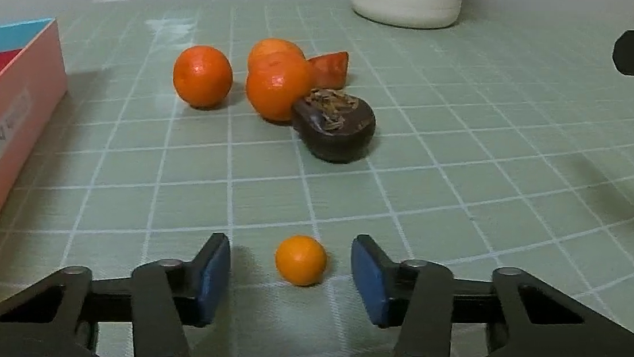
From the camera, which is not to the right of the other, the small orange fruit at <201, 75> or the dark wrinkled fruit at <335, 124>? -> the small orange fruit
Supposing the image were spun a quarter turn four times, would the dark wrinkled fruit at <335, 124> lie to the left or right of the small orange fruit at <201, 75>? -> right
